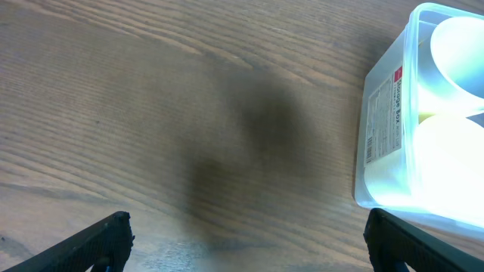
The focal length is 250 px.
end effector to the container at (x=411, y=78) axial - 0.124 m
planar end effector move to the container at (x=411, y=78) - right 0.133 m / up 0.029 m
